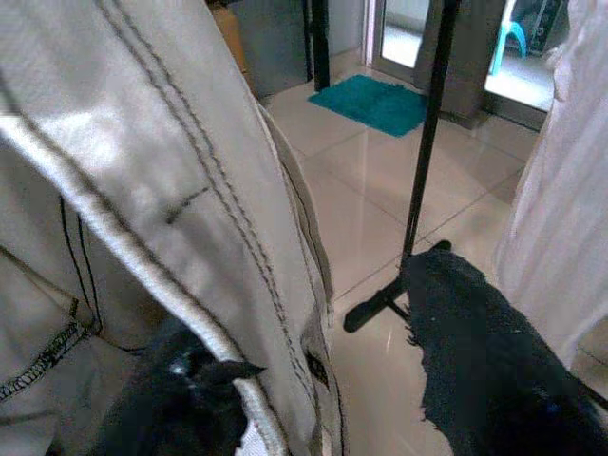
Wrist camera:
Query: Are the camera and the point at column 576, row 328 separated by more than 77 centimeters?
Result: nope
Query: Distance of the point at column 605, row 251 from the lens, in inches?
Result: approx. 19.0 inches
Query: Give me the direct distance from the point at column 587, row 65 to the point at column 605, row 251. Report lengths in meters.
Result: approx. 0.248 meters
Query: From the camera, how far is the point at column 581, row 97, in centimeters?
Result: approx. 52.5 centimeters
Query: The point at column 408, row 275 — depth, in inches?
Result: approx. 3.7 inches
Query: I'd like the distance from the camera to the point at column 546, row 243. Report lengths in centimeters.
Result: approx. 63.5 centimeters
